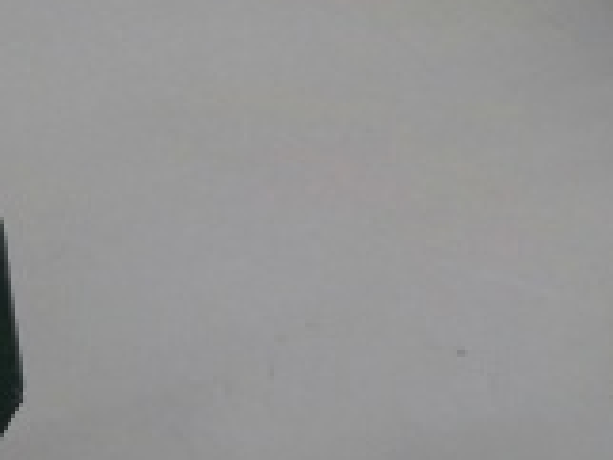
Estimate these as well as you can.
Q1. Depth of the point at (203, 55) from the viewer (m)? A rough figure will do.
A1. 0.26 m

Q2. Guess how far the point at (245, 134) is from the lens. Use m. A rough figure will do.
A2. 0.23 m

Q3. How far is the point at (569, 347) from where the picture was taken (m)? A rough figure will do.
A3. 0.18 m

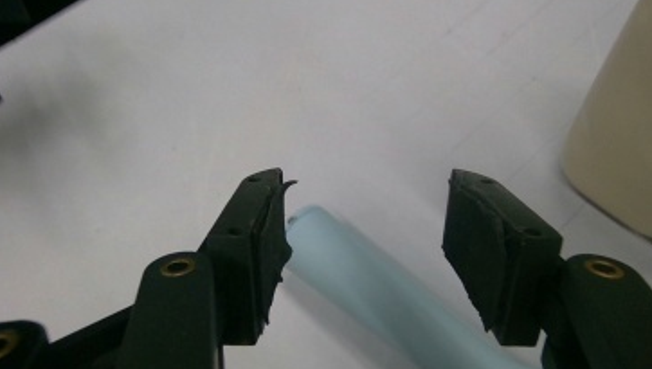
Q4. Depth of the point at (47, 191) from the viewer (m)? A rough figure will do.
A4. 0.24 m

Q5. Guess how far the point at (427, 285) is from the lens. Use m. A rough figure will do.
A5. 0.17 m

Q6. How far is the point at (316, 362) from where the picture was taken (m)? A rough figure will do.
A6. 0.16 m

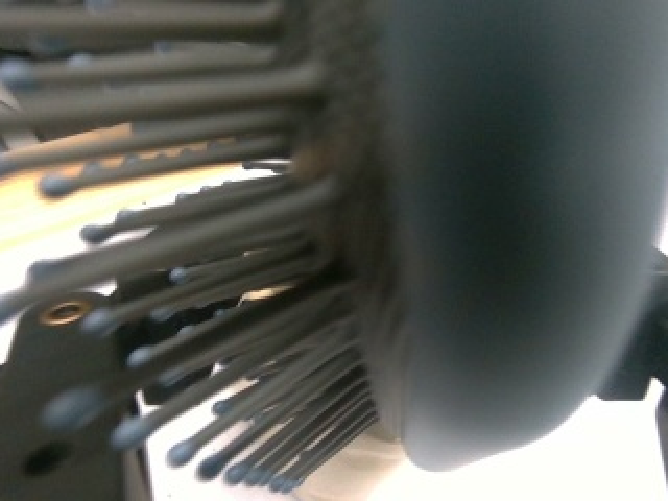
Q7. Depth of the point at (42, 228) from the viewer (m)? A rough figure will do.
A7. 0.27 m

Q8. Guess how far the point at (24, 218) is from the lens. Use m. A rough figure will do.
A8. 0.27 m

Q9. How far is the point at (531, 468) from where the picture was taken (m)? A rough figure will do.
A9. 0.21 m

